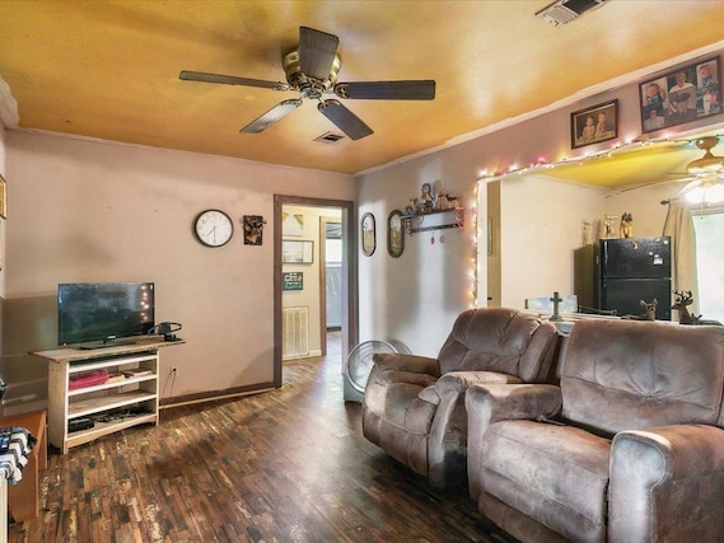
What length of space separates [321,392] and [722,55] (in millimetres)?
3972

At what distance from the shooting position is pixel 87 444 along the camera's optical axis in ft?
9.98

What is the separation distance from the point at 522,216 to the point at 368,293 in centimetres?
186

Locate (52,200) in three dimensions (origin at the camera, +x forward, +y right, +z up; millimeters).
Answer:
(3436, -2554, 589)

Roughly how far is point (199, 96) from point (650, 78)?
272 cm

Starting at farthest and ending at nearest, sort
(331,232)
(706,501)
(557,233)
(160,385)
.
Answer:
(331,232), (557,233), (160,385), (706,501)

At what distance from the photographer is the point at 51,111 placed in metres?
2.95

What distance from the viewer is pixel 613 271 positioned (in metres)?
4.34

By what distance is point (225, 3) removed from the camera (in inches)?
69.1

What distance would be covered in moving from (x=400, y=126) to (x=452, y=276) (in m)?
1.37

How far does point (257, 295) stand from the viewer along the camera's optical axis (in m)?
4.44

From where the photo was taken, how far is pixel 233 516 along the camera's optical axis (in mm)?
2150

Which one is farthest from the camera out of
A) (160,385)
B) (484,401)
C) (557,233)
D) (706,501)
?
(557,233)

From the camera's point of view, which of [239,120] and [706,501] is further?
[239,120]

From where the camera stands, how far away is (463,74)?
243 cm

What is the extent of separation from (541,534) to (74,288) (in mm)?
3404

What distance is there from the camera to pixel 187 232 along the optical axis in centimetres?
404

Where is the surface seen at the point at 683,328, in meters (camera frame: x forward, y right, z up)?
(2.02, 1.55, -0.28)

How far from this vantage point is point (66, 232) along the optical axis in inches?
138

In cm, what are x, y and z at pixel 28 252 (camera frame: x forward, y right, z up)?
(334, -268, 15)

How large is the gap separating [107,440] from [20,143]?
245cm

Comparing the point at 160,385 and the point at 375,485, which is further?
the point at 160,385

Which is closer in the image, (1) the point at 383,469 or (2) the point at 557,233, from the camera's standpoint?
(1) the point at 383,469
